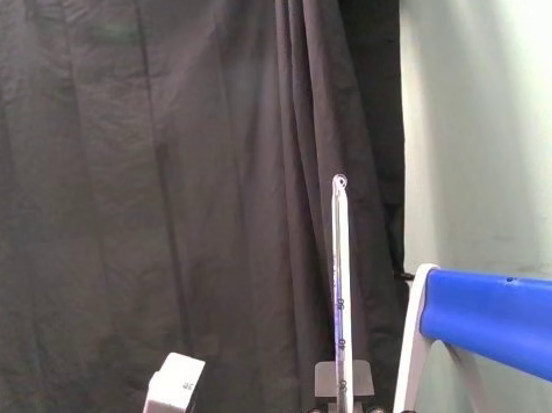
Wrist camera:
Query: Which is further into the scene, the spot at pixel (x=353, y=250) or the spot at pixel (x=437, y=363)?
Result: The spot at pixel (x=437, y=363).
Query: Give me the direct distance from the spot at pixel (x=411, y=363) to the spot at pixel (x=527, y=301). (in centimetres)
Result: Approx. 17.6 cm.
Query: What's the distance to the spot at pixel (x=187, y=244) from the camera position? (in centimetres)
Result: Approx. 118.4 cm.
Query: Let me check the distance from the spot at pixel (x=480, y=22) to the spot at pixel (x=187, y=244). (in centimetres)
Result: Approx. 85.0 cm.
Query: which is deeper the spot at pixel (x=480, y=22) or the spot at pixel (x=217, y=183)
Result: The spot at pixel (x=217, y=183).
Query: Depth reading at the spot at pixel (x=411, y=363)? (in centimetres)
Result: Approx. 47.4 cm.
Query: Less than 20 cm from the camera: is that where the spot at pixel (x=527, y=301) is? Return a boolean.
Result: False
